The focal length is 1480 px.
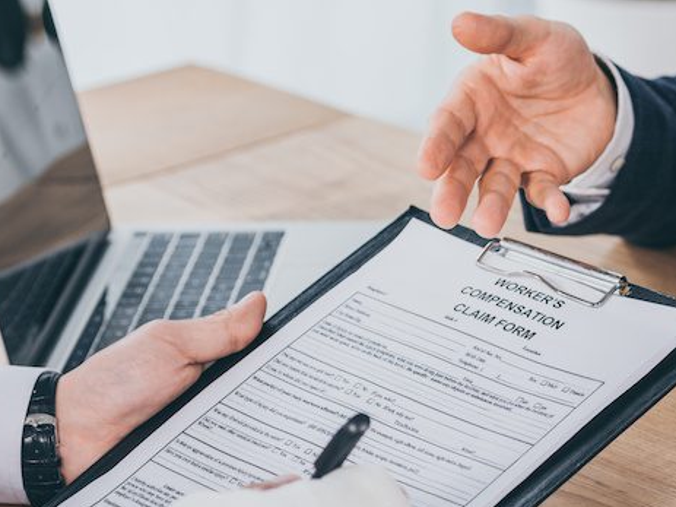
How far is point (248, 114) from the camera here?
1.64 meters

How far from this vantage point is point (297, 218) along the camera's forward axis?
1.38 metres

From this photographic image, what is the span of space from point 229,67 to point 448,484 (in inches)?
95.0

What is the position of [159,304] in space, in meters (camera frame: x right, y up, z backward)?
(-0.15, -0.04, -1.23)

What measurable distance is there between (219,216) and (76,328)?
0.23 metres

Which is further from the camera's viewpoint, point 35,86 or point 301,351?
point 35,86

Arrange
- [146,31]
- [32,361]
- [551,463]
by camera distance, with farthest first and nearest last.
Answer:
1. [146,31]
2. [32,361]
3. [551,463]

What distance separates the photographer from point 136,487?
904 millimetres

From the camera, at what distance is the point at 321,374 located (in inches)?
36.8

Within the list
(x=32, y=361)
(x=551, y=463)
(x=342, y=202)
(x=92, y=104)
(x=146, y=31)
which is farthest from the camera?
(x=146, y=31)

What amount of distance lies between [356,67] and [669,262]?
2.23m

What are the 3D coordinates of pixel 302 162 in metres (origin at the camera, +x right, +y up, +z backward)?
(-0.04, 0.09, -1.51)

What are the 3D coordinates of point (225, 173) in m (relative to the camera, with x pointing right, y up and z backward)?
(-0.11, 0.08, -1.49)

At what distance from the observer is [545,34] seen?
45.2 inches

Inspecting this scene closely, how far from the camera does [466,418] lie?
0.88 meters

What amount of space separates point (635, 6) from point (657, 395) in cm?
181

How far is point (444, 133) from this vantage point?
3.59 ft

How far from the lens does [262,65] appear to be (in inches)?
128

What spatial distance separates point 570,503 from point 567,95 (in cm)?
39

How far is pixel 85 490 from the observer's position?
91 cm

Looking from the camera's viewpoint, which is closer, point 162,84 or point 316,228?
point 316,228

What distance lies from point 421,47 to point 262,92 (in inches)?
73.8

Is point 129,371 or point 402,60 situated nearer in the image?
point 129,371
